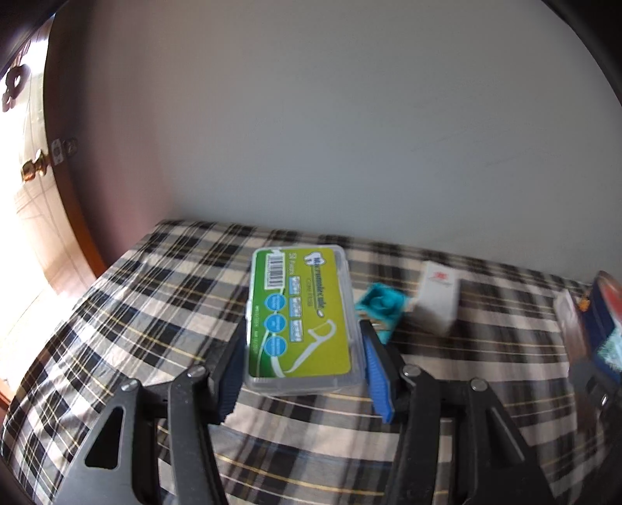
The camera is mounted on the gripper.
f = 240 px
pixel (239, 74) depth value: 235 mm
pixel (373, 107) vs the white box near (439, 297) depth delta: 38 mm
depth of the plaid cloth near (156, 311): 212 mm
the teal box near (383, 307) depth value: 170 mm
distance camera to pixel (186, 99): 267 mm
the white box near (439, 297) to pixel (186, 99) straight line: 428 mm
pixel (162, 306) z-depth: 218 mm
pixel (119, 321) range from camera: 196 mm
